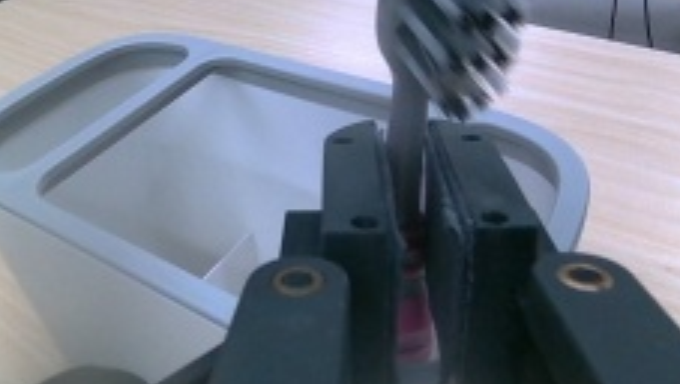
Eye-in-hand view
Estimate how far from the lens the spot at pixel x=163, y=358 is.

about 14.7 centimeters

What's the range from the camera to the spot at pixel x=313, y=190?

about 20.9 centimeters

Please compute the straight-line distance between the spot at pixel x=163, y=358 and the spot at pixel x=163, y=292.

about 3.1 centimeters

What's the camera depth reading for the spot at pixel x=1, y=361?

about 25.2 centimeters

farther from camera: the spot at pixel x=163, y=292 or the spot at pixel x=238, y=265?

the spot at pixel x=238, y=265

